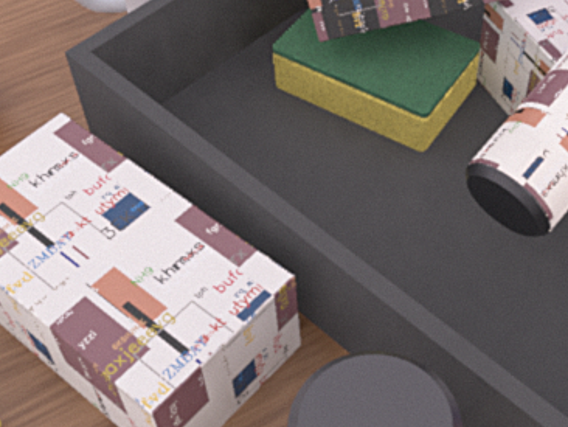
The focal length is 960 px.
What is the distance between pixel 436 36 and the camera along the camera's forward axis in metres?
0.607

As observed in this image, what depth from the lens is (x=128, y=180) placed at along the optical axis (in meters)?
0.511

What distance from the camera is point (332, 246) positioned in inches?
18.40

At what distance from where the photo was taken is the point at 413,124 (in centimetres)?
58.0

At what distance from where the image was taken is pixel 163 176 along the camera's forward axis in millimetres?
564

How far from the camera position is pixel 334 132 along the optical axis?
0.610 meters

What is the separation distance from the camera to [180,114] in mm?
628

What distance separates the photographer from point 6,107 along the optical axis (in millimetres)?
644

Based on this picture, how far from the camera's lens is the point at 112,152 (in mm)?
523
